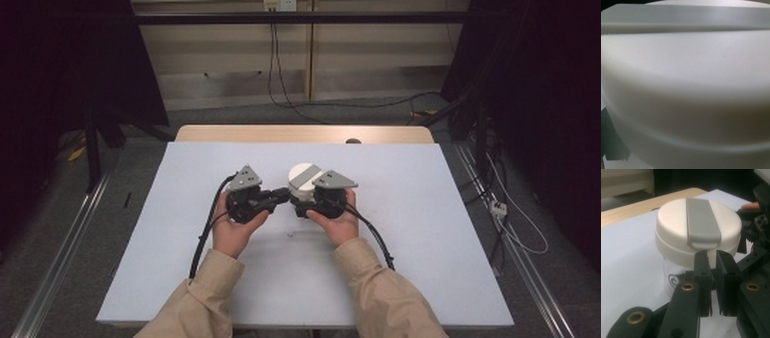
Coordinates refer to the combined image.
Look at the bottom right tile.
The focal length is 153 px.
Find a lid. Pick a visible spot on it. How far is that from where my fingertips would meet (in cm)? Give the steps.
Where the fingertips would meet: at (710, 262), depth ≈ 11.2 cm
Lid: at (699, 227), depth ≈ 11.3 cm
Ahead = object depth − fingertip depth = 11.3 − 11.2 = 0.1 cm
Right of the fingertips ≈ -0.8 cm
Down from the fingertips ≈ -2.5 cm
Total distance = √(ahead² + right² + down²) = √(0.1² + (-0.8)² + (-2.5)²) = 2.6 cm
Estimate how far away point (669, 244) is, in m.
0.12
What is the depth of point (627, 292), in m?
0.20
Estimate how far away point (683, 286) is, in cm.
7.0
